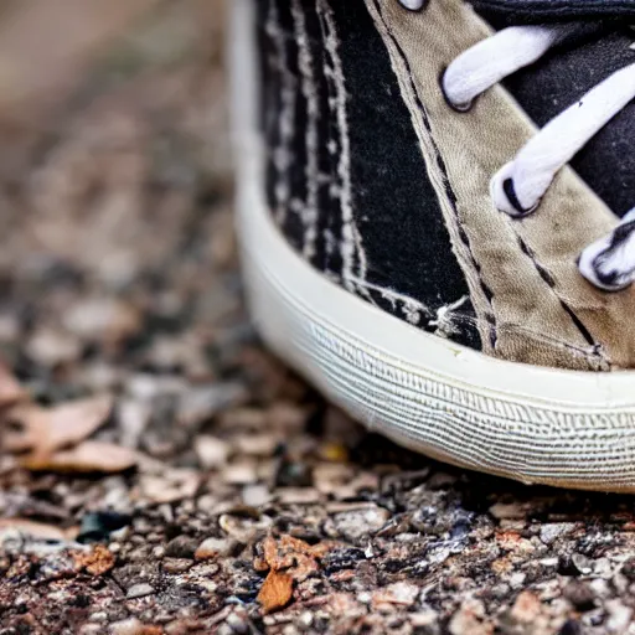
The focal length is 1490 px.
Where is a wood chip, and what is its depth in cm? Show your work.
Location: (84, 459)
Opposite edges: (22, 463), (135, 457)
Size in the image = √((135 - 22)² + (463 - 457)²) = 113 px
True size ≈ 2.5 cm
Depth = focal length × true size / size in the image = 1490 × 2.5 / 113 = 33.0 cm
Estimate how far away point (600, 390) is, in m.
0.273
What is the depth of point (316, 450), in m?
0.333
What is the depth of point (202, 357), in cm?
38.3
